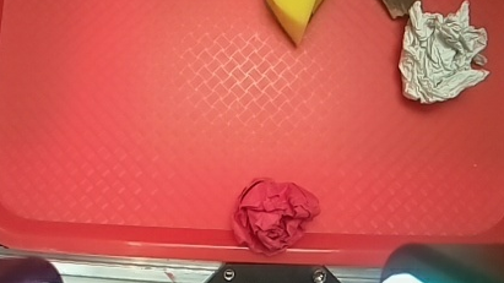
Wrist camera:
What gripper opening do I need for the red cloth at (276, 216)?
4.8 cm
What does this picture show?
A red tray with a textured surface holds a crumpled red wad, a crumpled white wad and part of a yellow object, with a gripper at the bottom edge.
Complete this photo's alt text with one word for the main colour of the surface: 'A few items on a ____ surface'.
Red
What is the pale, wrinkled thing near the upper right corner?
A crumpled white paper wad
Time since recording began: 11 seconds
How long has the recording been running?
The recording has been running for 11 seconds.
